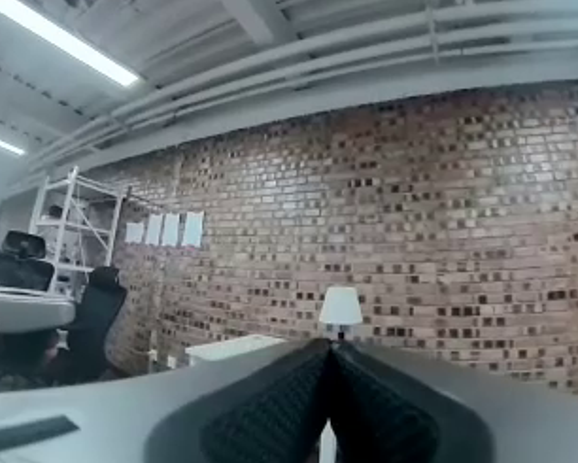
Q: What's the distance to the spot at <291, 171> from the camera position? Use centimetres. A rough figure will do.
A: 196 centimetres
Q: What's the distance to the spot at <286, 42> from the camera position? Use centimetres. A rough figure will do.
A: 169 centimetres
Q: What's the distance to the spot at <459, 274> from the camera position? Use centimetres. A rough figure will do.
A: 135 centimetres
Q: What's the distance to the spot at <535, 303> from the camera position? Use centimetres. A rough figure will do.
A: 113 centimetres
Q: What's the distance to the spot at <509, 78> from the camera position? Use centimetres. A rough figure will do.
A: 129 centimetres
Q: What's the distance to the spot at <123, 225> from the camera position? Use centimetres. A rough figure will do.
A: 283 centimetres
